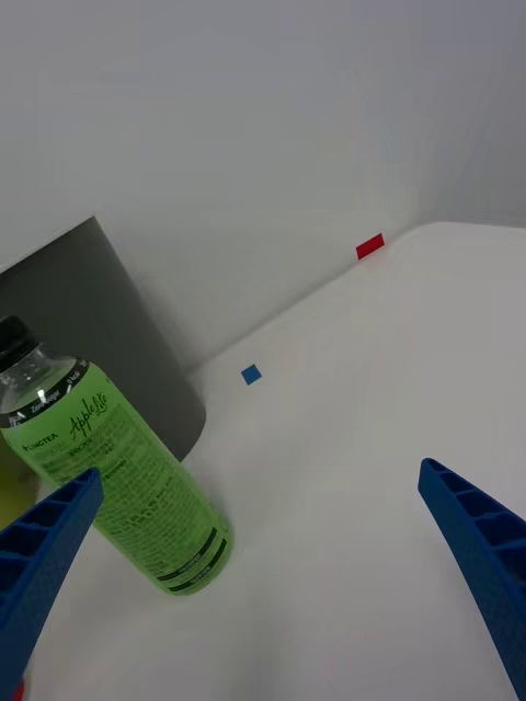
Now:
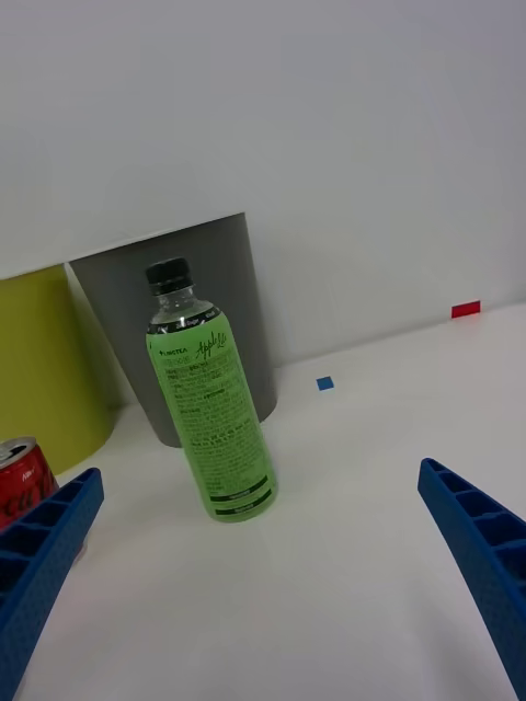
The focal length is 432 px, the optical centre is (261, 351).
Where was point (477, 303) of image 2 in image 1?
[379, 237]
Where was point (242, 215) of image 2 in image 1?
[90, 220]
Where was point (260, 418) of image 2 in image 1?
[193, 441]
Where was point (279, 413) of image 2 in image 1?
[213, 426]
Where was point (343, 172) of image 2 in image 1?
[198, 134]
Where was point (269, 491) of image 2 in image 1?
[223, 542]
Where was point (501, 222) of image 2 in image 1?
[380, 146]
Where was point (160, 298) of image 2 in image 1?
[2, 377]
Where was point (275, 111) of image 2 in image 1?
[94, 79]
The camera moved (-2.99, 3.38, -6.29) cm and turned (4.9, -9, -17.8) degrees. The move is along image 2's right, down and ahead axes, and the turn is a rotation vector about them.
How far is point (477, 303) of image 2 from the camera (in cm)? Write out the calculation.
Match in image 1: (379, 237)
Lens distortion: small
With the camera's turn undone = (379, 237) rotated by (-4.9, 9, 17.8) degrees = (478, 323)
Shift in y = 323 − 303 = 20 px
Pixels from centre = 323 − 351 = -28 px
Depth = (focal length × move down − pixels from centre × move ahead) ÷ shift = (432 × 3.38 − (-28) × (-6.29)) ÷ 20 = (1460.16 − 176.12) ÷ 20 = 1284.04 ÷ 20 = 64.2 cm
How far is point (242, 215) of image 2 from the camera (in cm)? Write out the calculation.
Match in image 1: (90, 220)
Lens distortion: small
With the camera's turn undone = (90, 220) rotated by (-4.9, 9, 17.8) degrees = (205, 231)
Shift in x = 205 − 242 = -37 px
Pixels from centre = 205 − 261 = -56 px
Depth = (focal length × move right − pixels from centre × move ahead) ÷ shift = (432 × (-2.99) − (-56) × (-6.29)) ÷ (-37) = (-1291.68 − 352.24) ÷ (-37) = -1643.92 ÷ (-37) = 44.4 cm
